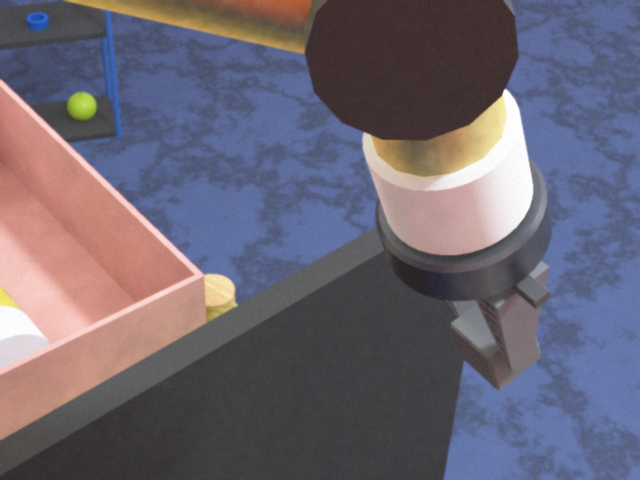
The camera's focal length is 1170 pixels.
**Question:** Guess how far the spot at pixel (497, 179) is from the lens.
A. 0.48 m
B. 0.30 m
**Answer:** A.

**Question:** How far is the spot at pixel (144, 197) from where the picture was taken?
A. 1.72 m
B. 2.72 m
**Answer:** B.

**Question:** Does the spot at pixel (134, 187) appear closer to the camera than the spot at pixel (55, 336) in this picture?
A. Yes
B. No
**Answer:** B.

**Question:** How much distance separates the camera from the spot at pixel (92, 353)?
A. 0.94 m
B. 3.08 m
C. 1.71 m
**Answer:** A.

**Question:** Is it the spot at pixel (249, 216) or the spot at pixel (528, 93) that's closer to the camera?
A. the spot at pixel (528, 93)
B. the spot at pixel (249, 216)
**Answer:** B.

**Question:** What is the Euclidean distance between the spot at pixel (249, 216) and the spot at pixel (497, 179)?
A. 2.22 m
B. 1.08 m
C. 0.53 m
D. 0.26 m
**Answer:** A.

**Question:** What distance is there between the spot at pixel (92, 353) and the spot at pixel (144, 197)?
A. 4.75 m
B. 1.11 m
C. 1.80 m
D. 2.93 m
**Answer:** C.

